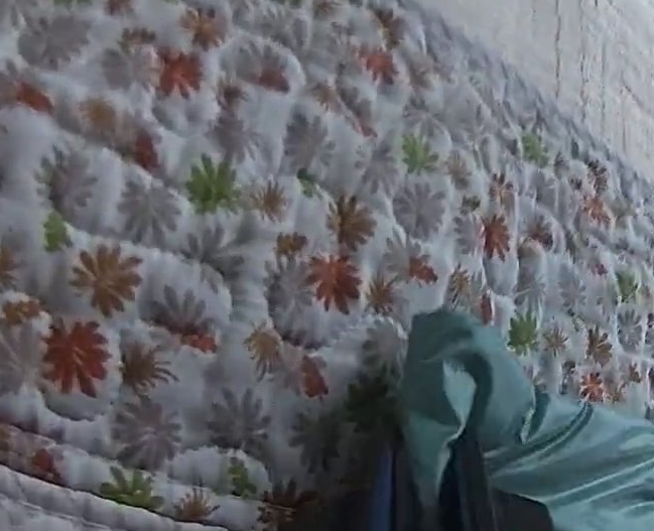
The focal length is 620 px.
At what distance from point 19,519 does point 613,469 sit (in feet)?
0.47

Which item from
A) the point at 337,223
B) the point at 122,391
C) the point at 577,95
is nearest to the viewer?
the point at 122,391

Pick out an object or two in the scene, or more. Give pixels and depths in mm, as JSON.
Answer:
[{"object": "teal quilted jacket", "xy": [587, 481], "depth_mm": 143}]

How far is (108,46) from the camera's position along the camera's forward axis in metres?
0.13

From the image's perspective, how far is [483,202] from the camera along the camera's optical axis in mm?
179

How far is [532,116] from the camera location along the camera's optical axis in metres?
0.21

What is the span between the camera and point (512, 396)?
5.64 inches

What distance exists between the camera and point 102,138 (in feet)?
0.41

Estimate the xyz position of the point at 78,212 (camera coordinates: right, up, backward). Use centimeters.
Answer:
(-5.0, 1.1, -11.8)

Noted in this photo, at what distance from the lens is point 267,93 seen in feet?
0.49

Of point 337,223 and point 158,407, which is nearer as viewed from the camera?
point 158,407

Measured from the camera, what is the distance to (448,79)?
18.6 cm

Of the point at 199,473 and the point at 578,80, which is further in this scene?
the point at 578,80

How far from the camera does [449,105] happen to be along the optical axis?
18.1 centimetres

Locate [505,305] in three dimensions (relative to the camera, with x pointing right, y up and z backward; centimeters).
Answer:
(5.1, -1.2, -17.4)

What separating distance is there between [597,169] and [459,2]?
8.2 cm

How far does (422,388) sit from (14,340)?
85 mm

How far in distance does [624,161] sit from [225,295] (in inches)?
7.20
